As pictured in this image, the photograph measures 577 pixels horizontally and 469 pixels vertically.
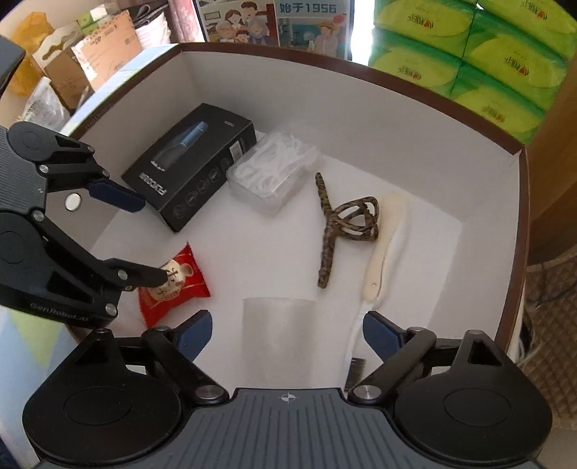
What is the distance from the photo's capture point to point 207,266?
0.239 metres

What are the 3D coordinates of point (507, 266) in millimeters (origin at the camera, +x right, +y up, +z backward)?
(119, -9, -110)

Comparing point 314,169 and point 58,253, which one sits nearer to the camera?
point 58,253

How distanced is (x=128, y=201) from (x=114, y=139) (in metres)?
0.094

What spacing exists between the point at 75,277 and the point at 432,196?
0.942 ft

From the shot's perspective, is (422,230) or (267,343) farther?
(422,230)

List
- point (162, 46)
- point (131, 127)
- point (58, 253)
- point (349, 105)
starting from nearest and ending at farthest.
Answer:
point (58, 253), point (349, 105), point (131, 127), point (162, 46)

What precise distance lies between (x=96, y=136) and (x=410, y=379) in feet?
0.983

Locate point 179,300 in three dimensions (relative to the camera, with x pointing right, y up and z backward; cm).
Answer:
(-9.2, -4.4, -21.5)

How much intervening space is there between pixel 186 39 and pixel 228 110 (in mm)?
1480

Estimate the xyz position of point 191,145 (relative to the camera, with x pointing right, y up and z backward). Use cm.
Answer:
(-9.5, 10.2, -24.1)

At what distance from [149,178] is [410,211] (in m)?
0.255

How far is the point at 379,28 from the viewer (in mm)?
265

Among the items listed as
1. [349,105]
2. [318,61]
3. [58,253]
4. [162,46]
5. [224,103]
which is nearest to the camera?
[58,253]

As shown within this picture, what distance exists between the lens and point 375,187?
25.4cm

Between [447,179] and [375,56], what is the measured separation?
24.4 cm

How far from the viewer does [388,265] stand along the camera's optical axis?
0.215 metres

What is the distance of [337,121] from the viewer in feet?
0.730

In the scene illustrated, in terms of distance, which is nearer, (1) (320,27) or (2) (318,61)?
(2) (318,61)

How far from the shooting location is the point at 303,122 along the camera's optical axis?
0.805 feet

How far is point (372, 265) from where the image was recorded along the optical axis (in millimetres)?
216

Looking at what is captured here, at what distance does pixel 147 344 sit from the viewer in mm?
78

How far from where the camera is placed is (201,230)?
0.253m
